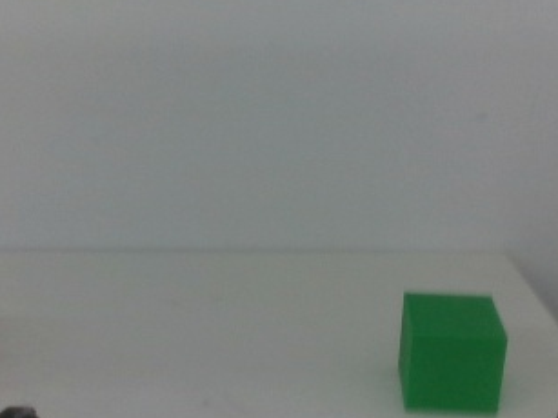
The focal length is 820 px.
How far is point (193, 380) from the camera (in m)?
0.48
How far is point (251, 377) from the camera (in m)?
0.49
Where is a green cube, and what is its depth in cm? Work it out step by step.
Location: (453, 338)
Edges: (450, 409), (455, 295)
Size in the image = sqrt((455 - 450)^2 + (409 - 295)^2) = 114 px
Real size ≈ 6.4 cm
Depth = focal length * real size / size in the image = 820 * 6.4 / 114 = 46.0 cm
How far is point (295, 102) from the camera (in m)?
0.61
